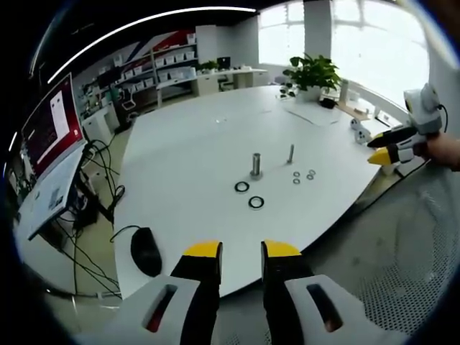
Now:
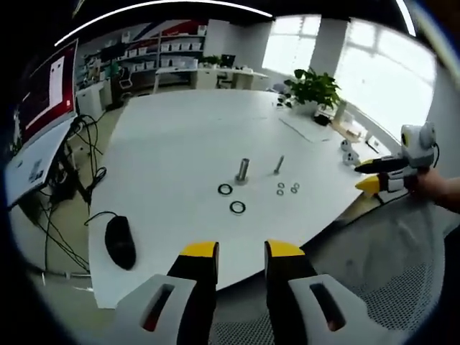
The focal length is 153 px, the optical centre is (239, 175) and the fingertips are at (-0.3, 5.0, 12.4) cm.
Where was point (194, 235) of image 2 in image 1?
[216, 235]
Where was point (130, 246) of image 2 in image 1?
[155, 255]
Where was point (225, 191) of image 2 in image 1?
[242, 188]
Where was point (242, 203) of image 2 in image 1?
[260, 198]
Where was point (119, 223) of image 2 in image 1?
[143, 234]
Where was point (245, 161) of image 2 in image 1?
[256, 156]
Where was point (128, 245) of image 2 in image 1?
[153, 254]
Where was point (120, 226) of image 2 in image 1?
[144, 237]
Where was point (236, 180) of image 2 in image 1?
[251, 176]
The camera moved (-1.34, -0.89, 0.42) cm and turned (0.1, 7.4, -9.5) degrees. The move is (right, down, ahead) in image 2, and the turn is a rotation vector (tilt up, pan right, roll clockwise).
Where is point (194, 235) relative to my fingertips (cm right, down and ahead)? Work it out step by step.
Match in image 1: (216, 235)
Lens distortion: small
Corrected for the turn = (216, 235) rotated by (-0.1, -7.4, 9.5) degrees = (185, 231)
Parallax in x = 185 − 194 = -9 px, too small to triangulate
Depth ≈ 26.8 cm
Right of the camera ≈ -8.7 cm
Down from the camera ≈ 11.6 cm
From the fingertips = (right, down, depth) − fingertips = (-8.7, 11.6, 26.8) − (-0.3, 5.0, 12.4) = (-8.4, 6.6, 14.4) cm
Would closing now pinch that exact spot? no
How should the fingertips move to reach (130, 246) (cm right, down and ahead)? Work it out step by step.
Match in image 1: (155, 255)
Lens distortion: too large to triangulate
Depth ≈ 20.7 cm
Right of the camera ≈ -20.4 cm
Down from the camera ≈ 13.4 cm
From the fingertips = (right, down, depth) − fingertips = (-20.4, 13.4, 20.7) − (-0.3, 5.0, 12.4) = (-20.1, 8.4, 8.3) cm
Would closing now pinch that exact spot? no
